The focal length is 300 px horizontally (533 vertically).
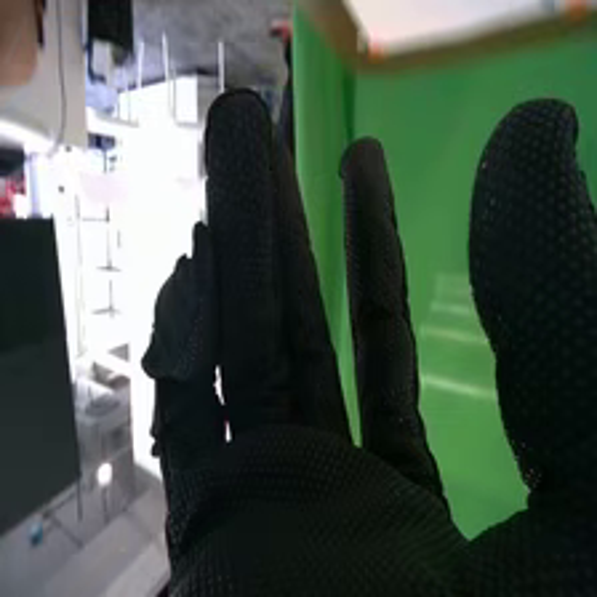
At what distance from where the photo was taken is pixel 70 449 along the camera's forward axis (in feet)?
2.36

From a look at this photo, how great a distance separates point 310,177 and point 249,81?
1.88 m

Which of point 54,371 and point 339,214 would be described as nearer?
point 54,371

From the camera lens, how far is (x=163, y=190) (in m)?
2.72

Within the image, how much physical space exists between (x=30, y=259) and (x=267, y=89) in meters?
2.55

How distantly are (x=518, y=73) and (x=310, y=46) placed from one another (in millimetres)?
737

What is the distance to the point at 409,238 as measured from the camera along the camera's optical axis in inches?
44.72

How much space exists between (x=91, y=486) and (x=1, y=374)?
3479mm

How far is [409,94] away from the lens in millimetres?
1112

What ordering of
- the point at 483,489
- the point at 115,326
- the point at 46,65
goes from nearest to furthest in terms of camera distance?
1. the point at 483,489
2. the point at 46,65
3. the point at 115,326

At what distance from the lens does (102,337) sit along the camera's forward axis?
4.19 metres

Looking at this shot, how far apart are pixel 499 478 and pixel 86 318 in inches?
192.85

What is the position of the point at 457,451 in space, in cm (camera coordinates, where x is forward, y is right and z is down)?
(111.6, 58.1, 32.6)

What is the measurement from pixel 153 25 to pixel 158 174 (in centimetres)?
75.9

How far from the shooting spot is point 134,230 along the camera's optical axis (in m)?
2.88

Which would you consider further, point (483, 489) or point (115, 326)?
point (115, 326)

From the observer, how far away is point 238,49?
237.6 centimetres

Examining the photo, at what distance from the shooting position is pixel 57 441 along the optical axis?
703 millimetres

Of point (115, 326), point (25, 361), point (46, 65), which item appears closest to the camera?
point (25, 361)

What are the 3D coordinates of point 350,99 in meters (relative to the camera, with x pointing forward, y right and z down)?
(1.209, 0.198, -0.445)

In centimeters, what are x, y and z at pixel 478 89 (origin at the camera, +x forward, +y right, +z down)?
(102.0, 60.5, -39.8)

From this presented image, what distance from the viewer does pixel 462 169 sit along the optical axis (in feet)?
3.45

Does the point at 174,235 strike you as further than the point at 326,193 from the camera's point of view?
Yes
